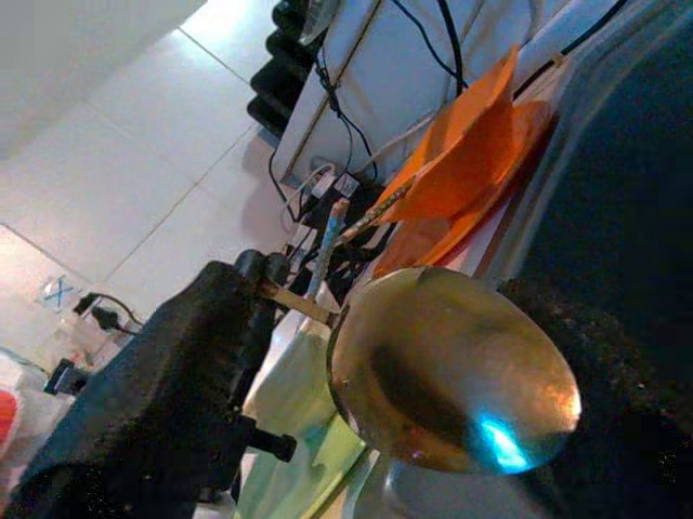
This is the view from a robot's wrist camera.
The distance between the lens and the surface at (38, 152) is 83 centimetres.
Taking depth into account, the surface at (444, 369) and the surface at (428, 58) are 50 centimetres apart.
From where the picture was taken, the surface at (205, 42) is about 96 centimetres away.
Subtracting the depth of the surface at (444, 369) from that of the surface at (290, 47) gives 63 centimetres.
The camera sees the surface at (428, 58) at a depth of 51 centimetres.
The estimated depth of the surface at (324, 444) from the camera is 30 centimetres.
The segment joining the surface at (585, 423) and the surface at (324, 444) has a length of 25 centimetres.
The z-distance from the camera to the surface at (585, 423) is 7 centimetres.
